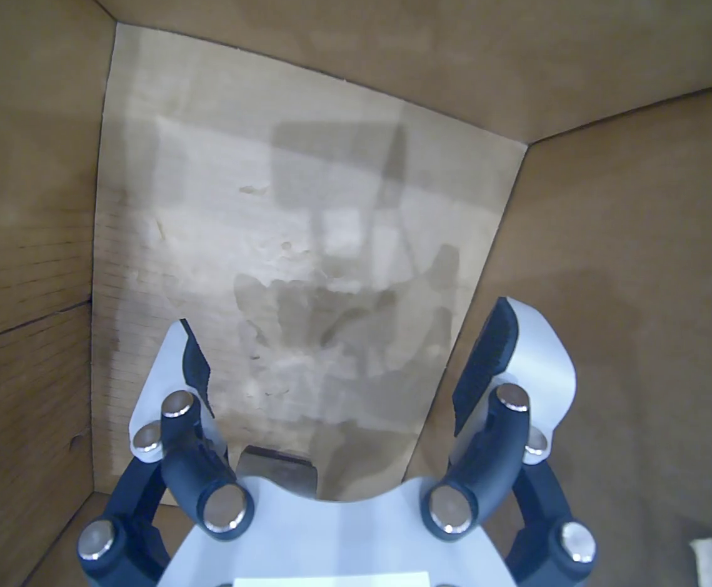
closer to camera: point 137,250 or point 207,474?
That's point 207,474.
Work out how far point 587,132 is from the camera's viewpoint. (in inches)
Looks like 5.2 inches.
Please tell me whether point 404,113 or point 516,361 is farther from the camera.
Looks like point 404,113.
Is point 272,394 nearer to the point the photo was taken from than point 124,523? Return a boolean.
False
